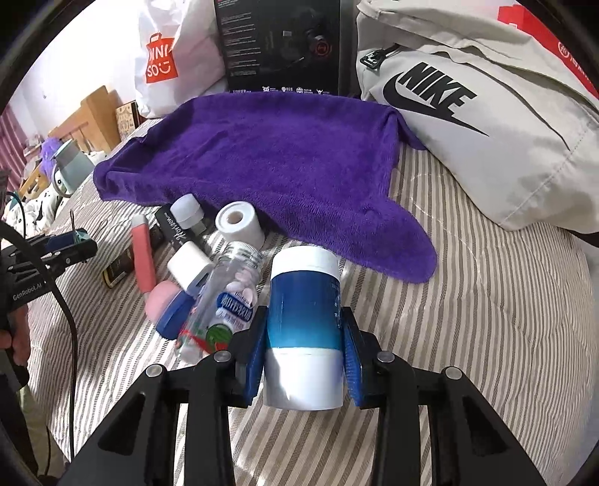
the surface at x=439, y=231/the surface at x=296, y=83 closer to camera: The surface at x=439, y=231.
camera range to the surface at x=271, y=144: 9.5 in.
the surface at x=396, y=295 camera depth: 5.8 in.
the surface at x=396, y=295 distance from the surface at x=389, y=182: 3.3 in.
